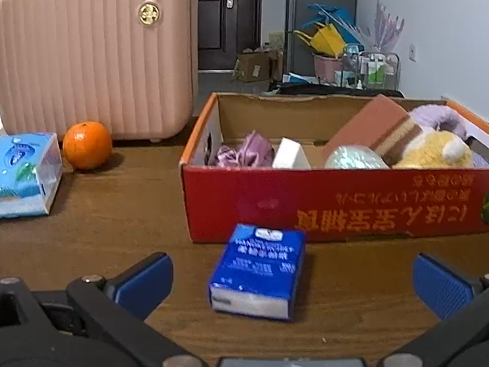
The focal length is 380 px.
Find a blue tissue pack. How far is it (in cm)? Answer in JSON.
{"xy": [256, 270], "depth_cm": 23.8}
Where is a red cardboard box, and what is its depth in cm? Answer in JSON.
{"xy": [347, 211], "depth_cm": 29.7}
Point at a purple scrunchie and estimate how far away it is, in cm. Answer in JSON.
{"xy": [244, 151], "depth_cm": 34.8}
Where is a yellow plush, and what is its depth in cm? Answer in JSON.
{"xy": [435, 148], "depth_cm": 32.1}
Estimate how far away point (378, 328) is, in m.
0.226
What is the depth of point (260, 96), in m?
0.480
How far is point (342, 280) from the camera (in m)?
0.269
